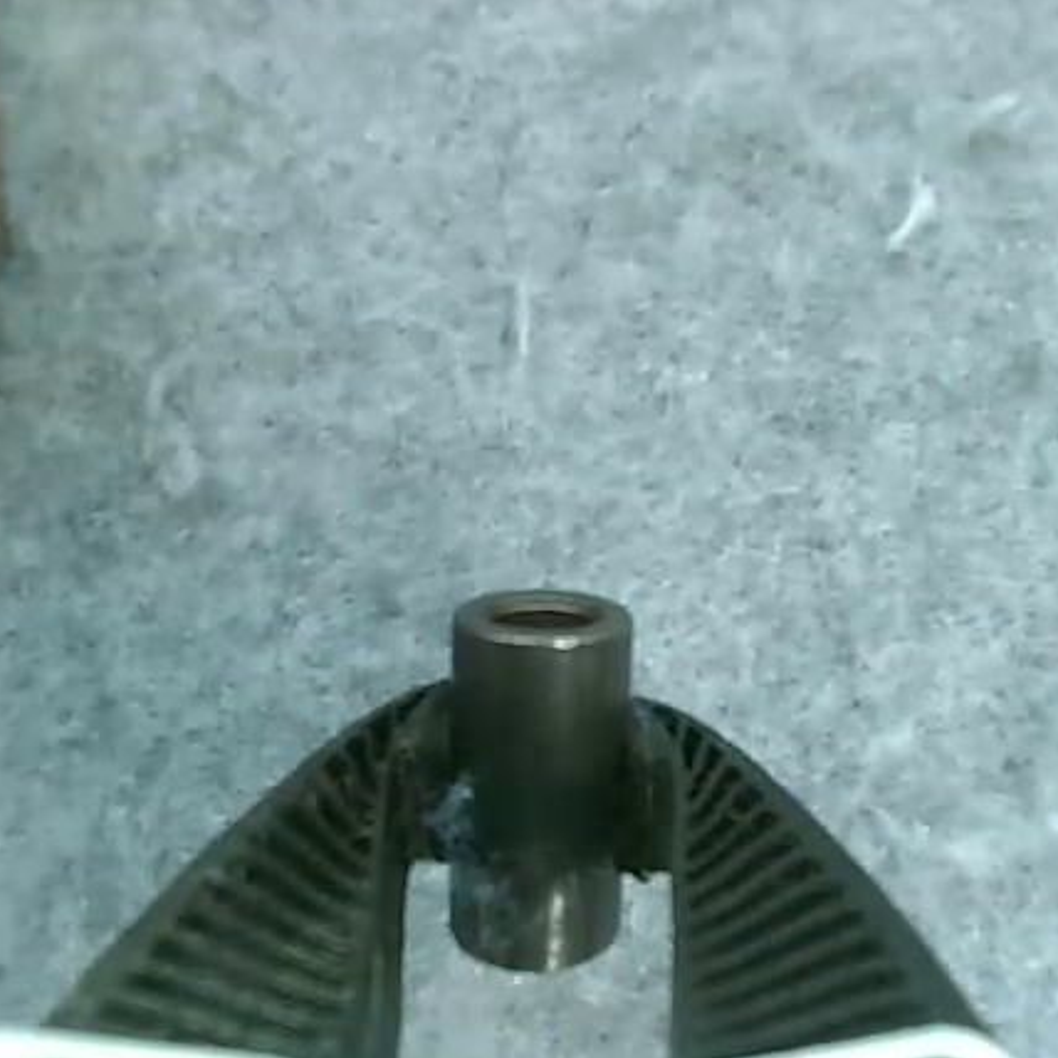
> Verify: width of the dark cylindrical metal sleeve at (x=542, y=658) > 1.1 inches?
No
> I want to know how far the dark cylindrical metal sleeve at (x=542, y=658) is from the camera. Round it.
11 centimeters
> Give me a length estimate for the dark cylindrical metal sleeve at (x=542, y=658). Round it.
4 centimeters
